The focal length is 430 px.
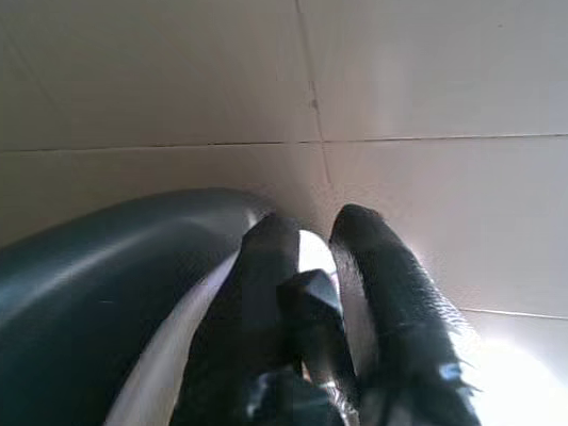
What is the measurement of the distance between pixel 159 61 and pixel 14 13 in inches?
4.58

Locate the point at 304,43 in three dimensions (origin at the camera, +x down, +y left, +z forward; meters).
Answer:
(-0.109, -0.013, 0.272)

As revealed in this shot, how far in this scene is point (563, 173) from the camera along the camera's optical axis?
292mm

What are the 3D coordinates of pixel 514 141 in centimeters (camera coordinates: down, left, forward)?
(-4.8, -15.2, 28.4)

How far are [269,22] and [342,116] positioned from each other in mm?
82

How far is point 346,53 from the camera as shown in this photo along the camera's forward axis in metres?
0.270

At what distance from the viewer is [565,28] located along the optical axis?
0.226m

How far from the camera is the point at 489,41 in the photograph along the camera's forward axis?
0.789 feet

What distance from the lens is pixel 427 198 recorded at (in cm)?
34.3

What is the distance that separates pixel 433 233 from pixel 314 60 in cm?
18.5

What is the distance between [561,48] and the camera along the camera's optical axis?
9.20 inches

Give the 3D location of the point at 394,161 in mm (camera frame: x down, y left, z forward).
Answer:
(-39, -83, 324)

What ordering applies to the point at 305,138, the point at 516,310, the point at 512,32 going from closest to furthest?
the point at 512,32, the point at 305,138, the point at 516,310

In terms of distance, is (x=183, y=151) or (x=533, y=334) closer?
(x=183, y=151)

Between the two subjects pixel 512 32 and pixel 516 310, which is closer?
pixel 512 32

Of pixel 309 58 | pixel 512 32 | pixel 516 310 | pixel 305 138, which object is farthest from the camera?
pixel 516 310

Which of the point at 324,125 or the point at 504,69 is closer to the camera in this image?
the point at 504,69

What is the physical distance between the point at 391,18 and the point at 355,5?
22mm

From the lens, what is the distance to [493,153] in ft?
0.970

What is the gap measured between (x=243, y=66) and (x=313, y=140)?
76 millimetres

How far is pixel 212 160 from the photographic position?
37.8cm

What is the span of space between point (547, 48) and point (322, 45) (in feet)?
0.416

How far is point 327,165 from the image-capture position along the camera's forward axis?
34.5 cm
